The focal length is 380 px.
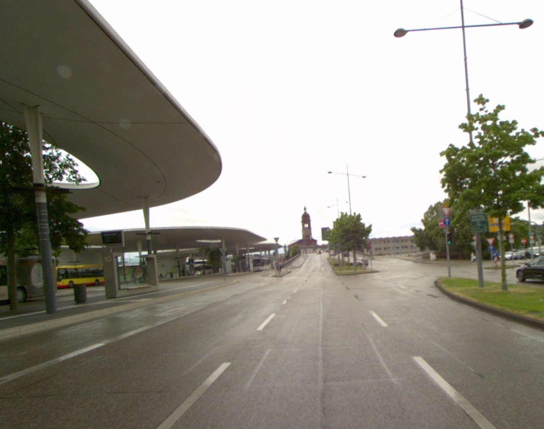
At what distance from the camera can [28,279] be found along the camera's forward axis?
26.5 metres

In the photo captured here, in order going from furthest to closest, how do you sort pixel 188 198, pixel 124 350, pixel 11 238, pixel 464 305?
pixel 188 198 > pixel 11 238 > pixel 464 305 > pixel 124 350

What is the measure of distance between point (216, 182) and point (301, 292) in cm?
1196

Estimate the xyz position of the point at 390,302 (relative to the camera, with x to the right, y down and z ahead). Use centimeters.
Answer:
(481, 348, 1422)

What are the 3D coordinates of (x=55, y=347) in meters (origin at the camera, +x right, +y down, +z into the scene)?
(-4.76, 3.04, 9.01)

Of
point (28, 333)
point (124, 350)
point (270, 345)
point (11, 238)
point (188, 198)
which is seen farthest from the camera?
point (188, 198)

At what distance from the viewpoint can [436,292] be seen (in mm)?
17199

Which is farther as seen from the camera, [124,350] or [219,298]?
[219,298]

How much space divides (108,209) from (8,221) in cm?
1810

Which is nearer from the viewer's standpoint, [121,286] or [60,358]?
[60,358]

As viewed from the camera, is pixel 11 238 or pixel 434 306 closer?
pixel 434 306

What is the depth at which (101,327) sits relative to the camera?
11708mm

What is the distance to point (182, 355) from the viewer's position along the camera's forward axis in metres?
7.34

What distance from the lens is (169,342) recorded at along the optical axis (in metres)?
8.80

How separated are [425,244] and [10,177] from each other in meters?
67.4

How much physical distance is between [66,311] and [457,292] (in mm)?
16196

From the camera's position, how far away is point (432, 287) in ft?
66.2

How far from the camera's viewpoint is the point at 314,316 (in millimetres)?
11464

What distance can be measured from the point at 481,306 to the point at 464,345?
4980 mm

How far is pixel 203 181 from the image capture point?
1103 inches

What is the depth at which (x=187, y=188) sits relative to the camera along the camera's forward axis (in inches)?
1155

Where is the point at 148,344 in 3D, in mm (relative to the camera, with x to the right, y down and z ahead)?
(-2692, 2939, 8656)

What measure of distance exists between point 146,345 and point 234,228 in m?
55.0
